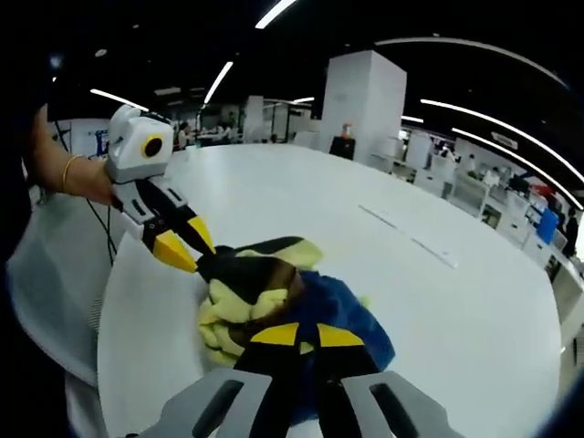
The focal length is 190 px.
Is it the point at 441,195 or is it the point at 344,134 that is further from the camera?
the point at 344,134

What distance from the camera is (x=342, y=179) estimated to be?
0.742 metres

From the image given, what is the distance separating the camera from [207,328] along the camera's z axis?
0.121 metres

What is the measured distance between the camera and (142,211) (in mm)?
145

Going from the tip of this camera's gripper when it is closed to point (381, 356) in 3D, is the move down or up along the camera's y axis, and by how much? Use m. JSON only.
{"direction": "down", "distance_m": 0.055}

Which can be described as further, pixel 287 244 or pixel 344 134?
pixel 344 134

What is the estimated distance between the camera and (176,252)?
14.1cm

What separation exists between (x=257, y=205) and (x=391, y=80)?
3.470 m

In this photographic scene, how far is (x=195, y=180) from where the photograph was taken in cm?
60.0

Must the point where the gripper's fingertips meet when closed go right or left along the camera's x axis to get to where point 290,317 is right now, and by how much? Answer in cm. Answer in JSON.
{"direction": "left", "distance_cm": 1.9}

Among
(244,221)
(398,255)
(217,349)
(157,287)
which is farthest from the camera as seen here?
(244,221)

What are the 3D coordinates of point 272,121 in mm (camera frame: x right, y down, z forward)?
(-920, -3457, 5119)

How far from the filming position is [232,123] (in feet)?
15.411

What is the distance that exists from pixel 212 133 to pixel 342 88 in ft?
11.766

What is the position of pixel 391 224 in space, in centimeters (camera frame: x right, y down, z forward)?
(21.6, -2.7, 43.4)

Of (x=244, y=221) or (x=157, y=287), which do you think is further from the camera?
(x=244, y=221)

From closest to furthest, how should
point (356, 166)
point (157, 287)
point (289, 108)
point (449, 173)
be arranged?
1. point (157, 287)
2. point (356, 166)
3. point (449, 173)
4. point (289, 108)

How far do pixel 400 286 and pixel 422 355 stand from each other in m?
0.114

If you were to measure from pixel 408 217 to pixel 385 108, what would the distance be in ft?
9.889

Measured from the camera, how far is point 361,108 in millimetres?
2349

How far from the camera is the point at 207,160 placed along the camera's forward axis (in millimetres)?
948

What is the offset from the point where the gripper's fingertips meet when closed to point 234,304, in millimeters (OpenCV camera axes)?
(-66, 0, 14)

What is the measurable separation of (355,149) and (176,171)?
2593mm

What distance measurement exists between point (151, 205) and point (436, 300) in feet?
1.301

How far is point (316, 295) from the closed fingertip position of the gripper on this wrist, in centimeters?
1.4

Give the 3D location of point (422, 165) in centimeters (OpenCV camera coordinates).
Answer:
(150.9, -87.5, 197.8)

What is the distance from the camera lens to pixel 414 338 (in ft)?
0.579
